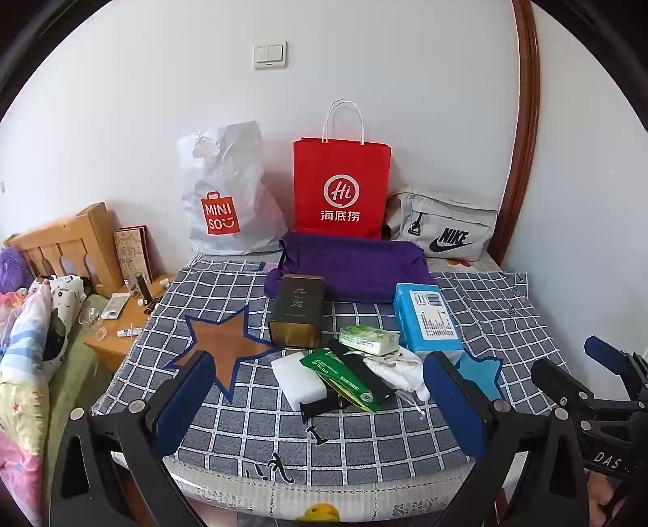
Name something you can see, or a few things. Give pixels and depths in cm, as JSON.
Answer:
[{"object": "red paper bag", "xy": [342, 191], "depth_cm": 56.8}, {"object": "black strap", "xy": [367, 375], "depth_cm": 30.6}, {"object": "Miniso plastic bag", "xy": [220, 203], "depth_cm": 48.9}, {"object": "dark tin", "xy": [297, 310], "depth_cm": 38.0}, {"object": "white cloth", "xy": [401, 371], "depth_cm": 29.1}, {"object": "grey Nike pouch", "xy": [444, 227], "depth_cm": 59.6}]

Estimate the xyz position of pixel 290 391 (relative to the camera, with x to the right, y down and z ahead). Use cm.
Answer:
(-3.8, 14.2, 30.0)

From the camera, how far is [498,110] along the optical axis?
494 millimetres

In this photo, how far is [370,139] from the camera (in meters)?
0.60

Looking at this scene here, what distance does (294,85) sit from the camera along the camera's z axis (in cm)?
50.2

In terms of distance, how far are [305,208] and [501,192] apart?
2.264 feet

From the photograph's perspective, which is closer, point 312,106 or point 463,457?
point 463,457

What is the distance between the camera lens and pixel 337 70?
1.562ft

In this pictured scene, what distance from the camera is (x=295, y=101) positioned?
529mm

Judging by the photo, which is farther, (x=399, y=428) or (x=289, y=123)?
(x=289, y=123)

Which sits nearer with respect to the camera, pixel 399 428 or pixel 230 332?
pixel 399 428

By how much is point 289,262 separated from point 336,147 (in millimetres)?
288

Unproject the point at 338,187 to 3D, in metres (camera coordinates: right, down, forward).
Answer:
(0.045, -0.224, 0.562)

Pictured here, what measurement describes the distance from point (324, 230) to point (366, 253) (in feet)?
0.41

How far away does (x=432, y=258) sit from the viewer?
647 millimetres

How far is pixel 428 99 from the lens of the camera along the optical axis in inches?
20.13

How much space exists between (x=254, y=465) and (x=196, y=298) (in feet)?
1.16

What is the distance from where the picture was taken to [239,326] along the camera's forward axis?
1.399 feet
